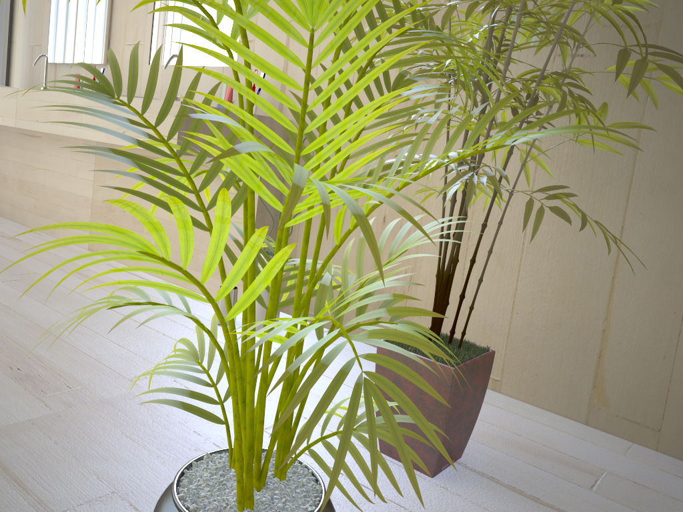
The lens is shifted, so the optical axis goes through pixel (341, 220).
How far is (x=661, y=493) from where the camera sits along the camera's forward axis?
135 cm

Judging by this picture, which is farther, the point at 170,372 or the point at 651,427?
the point at 651,427

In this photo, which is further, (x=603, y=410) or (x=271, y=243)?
(x=603, y=410)

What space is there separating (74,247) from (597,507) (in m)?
2.75

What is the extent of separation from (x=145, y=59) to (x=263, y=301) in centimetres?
244

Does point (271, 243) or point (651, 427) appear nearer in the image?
point (271, 243)

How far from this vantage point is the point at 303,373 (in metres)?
0.81

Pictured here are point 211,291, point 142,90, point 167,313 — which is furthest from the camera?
point 142,90

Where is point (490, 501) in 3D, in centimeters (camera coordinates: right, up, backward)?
(31, -58, -123)

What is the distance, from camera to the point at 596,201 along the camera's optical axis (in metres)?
1.65

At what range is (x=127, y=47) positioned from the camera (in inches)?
121

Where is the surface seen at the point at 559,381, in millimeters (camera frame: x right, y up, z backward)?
(636, -471, -1725)

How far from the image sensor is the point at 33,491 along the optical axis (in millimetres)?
1072

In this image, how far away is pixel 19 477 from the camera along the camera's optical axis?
1.11 meters

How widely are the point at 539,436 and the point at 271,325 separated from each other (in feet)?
3.99

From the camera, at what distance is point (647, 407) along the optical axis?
62.3 inches

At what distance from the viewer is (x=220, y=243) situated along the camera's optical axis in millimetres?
619

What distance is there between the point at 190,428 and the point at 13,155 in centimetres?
290

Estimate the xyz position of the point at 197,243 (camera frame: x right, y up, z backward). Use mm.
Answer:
(-618, -96, -2528)

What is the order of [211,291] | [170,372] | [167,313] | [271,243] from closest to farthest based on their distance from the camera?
[167,313]
[170,372]
[271,243]
[211,291]

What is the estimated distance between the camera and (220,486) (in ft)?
2.67

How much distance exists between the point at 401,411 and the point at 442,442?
0.36ft

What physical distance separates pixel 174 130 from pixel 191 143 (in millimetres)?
33
